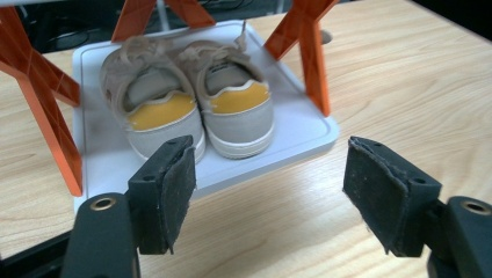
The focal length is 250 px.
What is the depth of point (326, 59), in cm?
34.8
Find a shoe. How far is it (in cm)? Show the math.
Pixel: (145, 86)
Opposite edges: (121, 123), (190, 84)
Size in pixels = √((190 - 121)² + (123 - 84)²) = 79 px
True size ≈ 6.0 cm
Depth = focal length × true size / size in pixels = 250 × 6.0 / 79 = 19.0 cm
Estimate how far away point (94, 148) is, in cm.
22.8
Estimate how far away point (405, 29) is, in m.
0.413
